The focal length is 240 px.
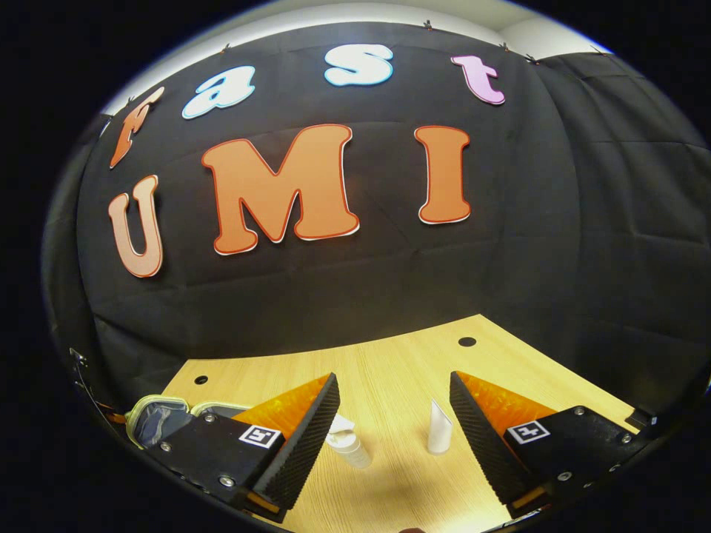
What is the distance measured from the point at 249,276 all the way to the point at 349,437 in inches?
17.70

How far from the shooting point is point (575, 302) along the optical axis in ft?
1.791

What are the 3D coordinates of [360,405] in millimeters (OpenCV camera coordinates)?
(0, 340, 433)

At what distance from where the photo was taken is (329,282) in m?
0.584

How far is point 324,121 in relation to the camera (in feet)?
1.465

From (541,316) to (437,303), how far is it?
1.383ft

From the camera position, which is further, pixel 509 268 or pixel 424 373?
pixel 509 268

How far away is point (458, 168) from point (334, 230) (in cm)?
38.1

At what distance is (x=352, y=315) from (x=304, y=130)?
54.3 cm

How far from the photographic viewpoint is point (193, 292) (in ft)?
1.716

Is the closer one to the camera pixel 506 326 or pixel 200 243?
pixel 200 243

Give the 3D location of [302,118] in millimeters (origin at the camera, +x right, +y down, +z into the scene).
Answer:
(-135, -383, 437)

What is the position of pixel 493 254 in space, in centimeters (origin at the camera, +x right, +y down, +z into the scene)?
(43.4, -4.7, 65.8)

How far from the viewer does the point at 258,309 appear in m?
0.578

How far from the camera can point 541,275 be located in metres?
0.618

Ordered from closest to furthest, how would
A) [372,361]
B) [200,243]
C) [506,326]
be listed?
[200,243]
[372,361]
[506,326]

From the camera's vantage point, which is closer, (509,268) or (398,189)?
(398,189)

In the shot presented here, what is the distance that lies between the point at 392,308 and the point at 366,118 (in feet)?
1.872

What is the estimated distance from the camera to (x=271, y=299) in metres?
0.572

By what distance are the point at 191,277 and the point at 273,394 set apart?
39.2 centimetres

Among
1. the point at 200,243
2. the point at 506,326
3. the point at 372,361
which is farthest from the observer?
the point at 506,326

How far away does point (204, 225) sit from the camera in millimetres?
476

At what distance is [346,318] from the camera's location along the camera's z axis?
0.633 metres
